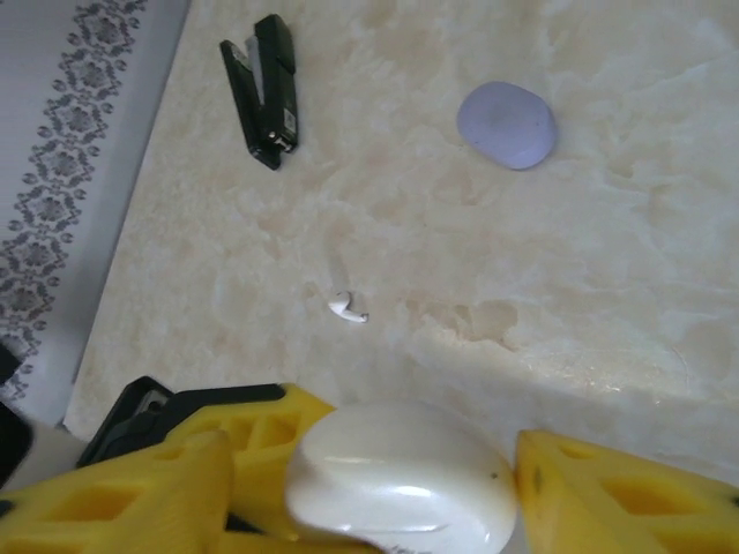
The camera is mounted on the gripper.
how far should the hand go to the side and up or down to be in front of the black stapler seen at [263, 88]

94 millimetres left / 53 millimetres up

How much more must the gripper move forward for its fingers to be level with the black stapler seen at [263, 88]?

about 370 millimetres

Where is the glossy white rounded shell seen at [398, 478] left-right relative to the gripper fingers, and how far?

5 millimetres right

